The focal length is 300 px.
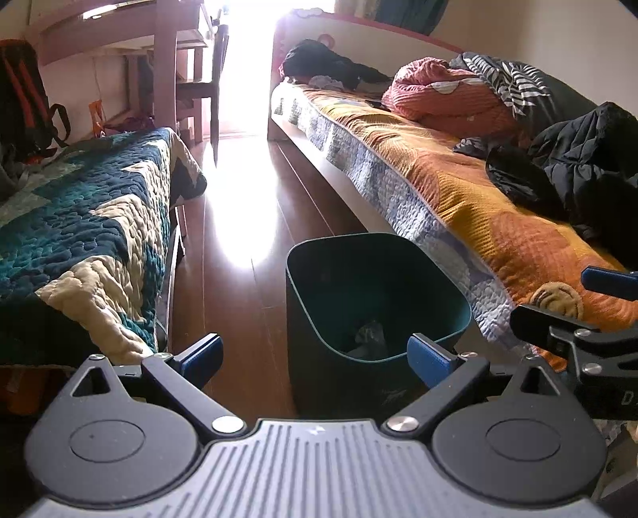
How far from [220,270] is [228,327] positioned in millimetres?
207

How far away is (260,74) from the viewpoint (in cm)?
154.7

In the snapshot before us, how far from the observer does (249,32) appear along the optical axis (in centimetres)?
135.9

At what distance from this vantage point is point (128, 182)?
0.352 meters

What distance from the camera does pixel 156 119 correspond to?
2.109 feet

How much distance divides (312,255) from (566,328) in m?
0.360

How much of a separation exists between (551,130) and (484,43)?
1964mm

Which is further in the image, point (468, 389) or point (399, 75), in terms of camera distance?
point (399, 75)

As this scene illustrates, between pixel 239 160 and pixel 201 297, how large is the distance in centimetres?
99.2

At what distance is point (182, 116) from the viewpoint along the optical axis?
1.561 m

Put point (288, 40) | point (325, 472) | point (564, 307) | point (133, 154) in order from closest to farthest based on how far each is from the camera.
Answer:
point (325, 472)
point (564, 307)
point (133, 154)
point (288, 40)

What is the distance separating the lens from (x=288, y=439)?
55 mm

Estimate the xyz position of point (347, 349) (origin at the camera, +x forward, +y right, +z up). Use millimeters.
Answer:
(559, 61, -163)

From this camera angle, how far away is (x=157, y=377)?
0.247ft

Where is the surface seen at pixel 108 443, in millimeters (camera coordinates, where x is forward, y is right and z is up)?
(44, -45, -38)

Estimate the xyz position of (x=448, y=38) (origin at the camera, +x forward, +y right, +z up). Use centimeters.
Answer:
(163.0, 102.6, 174.9)

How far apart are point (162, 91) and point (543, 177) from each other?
0.882 meters

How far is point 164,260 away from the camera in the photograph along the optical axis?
1.505ft

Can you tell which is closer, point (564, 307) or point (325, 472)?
point (325, 472)

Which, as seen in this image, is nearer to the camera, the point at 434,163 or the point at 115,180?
the point at 115,180

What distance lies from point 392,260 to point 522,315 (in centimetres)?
36.5

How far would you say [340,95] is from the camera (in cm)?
110.8

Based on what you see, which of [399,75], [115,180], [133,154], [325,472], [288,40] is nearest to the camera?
[325,472]
